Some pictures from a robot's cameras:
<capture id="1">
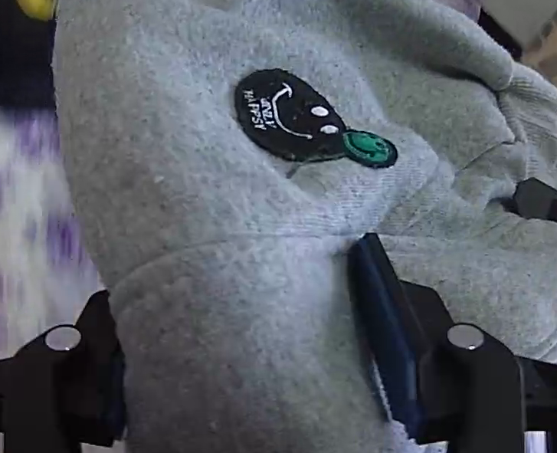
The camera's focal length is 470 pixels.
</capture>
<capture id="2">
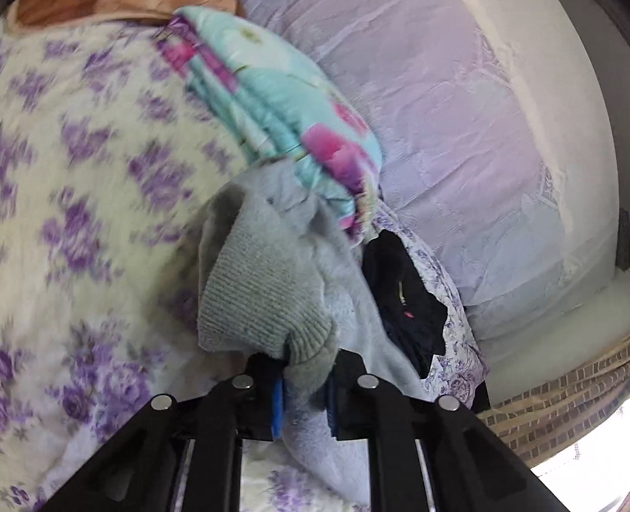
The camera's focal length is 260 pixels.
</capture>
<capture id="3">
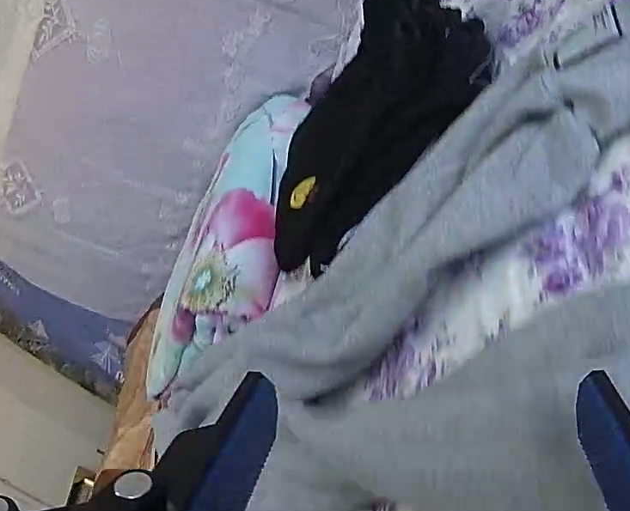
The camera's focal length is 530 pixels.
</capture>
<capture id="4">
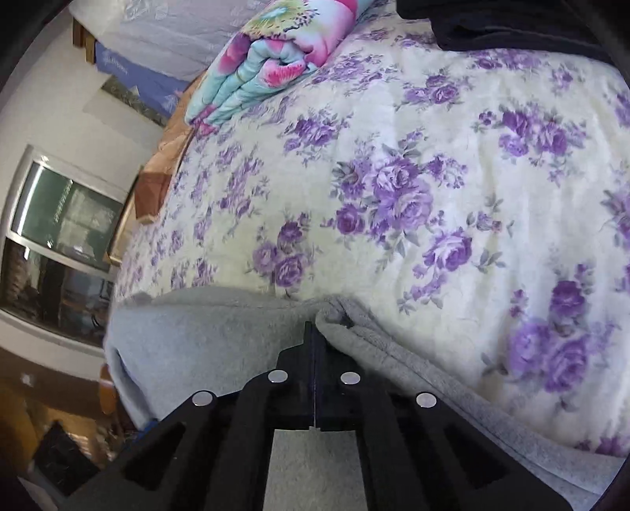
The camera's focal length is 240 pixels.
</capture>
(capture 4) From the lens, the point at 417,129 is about 5 inches away.
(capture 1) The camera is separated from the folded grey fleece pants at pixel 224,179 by 4 inches.
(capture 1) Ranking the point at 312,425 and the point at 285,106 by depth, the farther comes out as the point at 285,106.
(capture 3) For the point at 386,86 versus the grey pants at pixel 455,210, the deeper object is the point at 386,86.
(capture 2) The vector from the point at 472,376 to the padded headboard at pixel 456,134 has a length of 35 inches.
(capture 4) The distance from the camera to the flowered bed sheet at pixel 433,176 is 4 inches.
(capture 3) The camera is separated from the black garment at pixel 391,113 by 17 inches.
